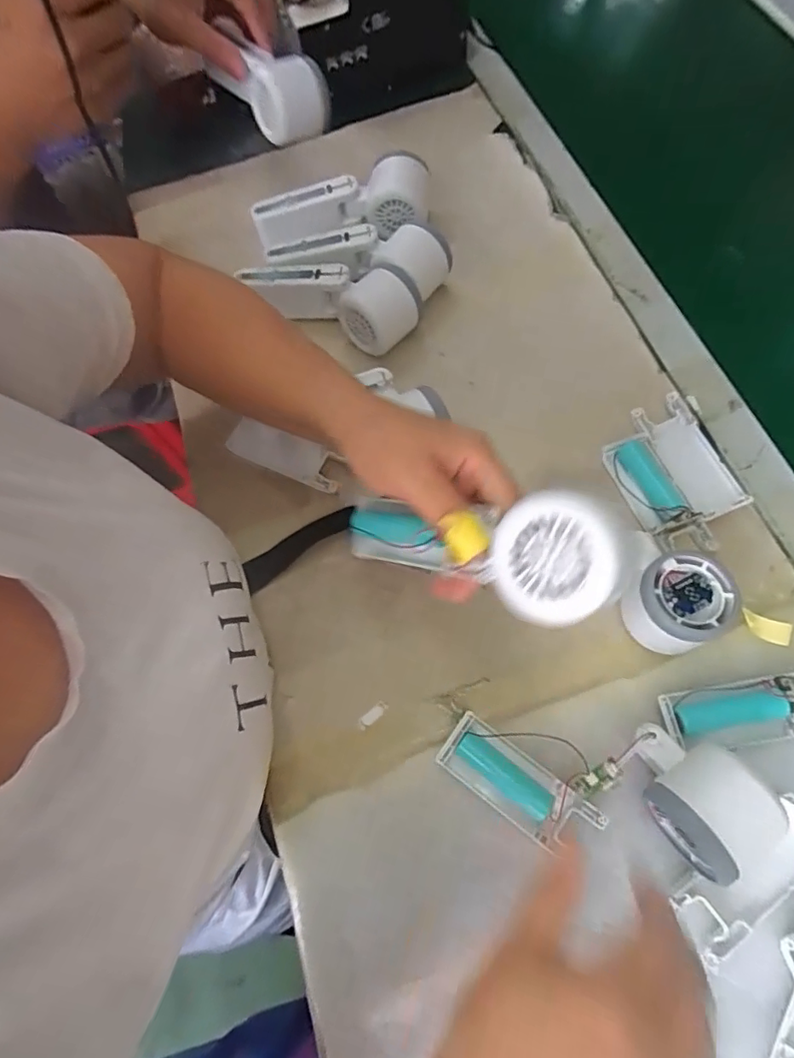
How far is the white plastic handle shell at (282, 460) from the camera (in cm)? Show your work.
Opposite edges: (227, 439), (339, 485)
Real size ≈ 10.1 cm
Apparent size = sqrt((339 - 227)^2 + (485 - 439)^2) = 121 px
Focal length ≈ 550 px
Depth = focal length * real size / apparent size = 550 * 10.1 / 121 = 45.9 cm
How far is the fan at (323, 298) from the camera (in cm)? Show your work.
Opposite edges: (240, 270), (400, 342)
Real size ≈ 15.7 cm
Apparent size = sqrt((400 - 240)^2 + (342 - 270)^2) = 175 px
Depth = focal length * real size / apparent size = 550 * 15.7 / 175 = 49.3 cm
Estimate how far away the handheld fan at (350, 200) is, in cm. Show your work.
Opposite edges: (260, 242), (429, 181)
Real size ≈ 17.2 cm
Apparent size = sqrt((429 - 260)^2 + (242 - 181)^2) = 180 px
Depth = focal length * real size / apparent size = 550 * 17.2 / 180 = 52.6 cm
